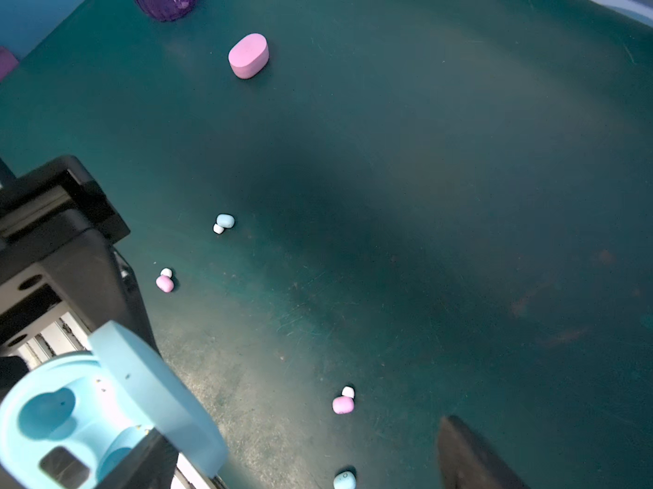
- the pink case width across (centimetres): 6.2
